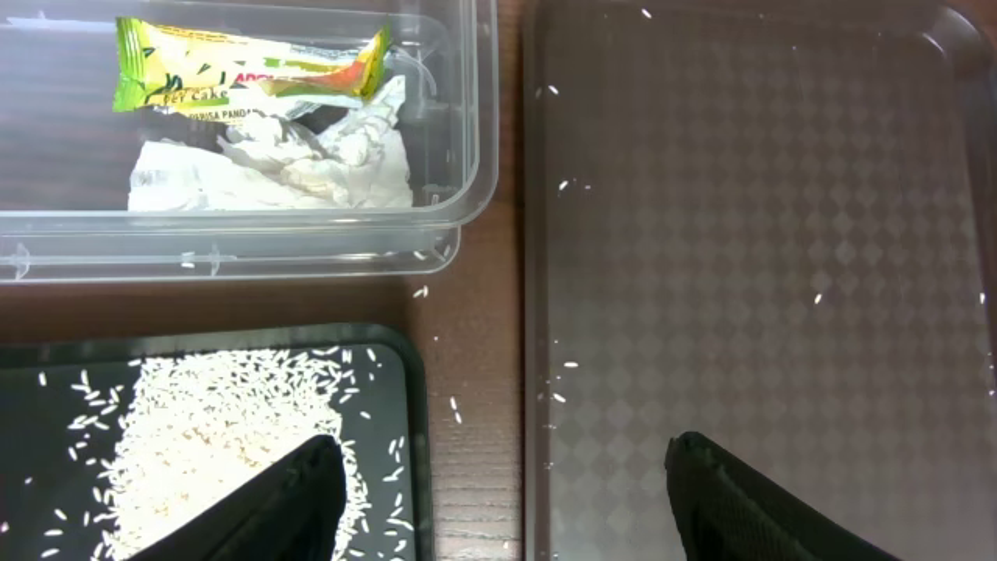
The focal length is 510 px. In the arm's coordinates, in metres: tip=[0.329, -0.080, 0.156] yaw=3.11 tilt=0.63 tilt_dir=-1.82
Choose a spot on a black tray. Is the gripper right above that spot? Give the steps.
Black tray: at (399, 374)
Going straight down, the gripper lands at: (449, 396)
Offset right in the picture ≈ -0.025 m
Offset up in the picture ≈ 0.010 m
Picture right, in the arm's axes = (cos(yaw), sin(yaw)) = (cos(3.11), sin(3.11)) = (-1.000, 0.032)
Picture up, in the arm's axes = (-sin(yaw), cos(yaw)) = (-0.032, -1.000)
Move = offset right × picture right + offset up × picture up = -0.025 × (-1.000, 0.032) + 0.010 × (-0.032, -1.000) = (0.025, -0.011) m
Goal = tip + move = (0.329, -0.080) + (0.025, -0.011) = (0.354, -0.091) m
Length of the move = √(0.025² + (-0.011)²) = 0.027 m
Lined up (within 0.02 m)? 0.027 ≥ 0.02, so no
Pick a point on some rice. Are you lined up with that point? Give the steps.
Rice: at (189, 437)
Going straight down, the gripper lands at: (449, 396)
Offset right in the picture ≈ -0.120 m
Offset up in the picture ≈ -0.020 m
Picture right, in the arm's axes = (cos(yaw), sin(yaw)) = (cos(3.11), sin(3.11)) = (-1.000, 0.032)
Picture up, in the arm's axes = (-sin(yaw), cos(yaw)) = (-0.032, -1.000)
Move = offset right × picture right + offset up × picture up = -0.120 × (-1.000, 0.032) + (-0.020) × (-0.032, -1.000) = (0.121, 0.016) m
Goal = tip + move = (0.329, -0.080) + (0.121, 0.016) = (0.450, -0.064) m
Length of the move = √(0.121² + 0.016²) = 0.122 m
Lined up (within 0.02 m)? 0.122 ≥ 0.02, so no
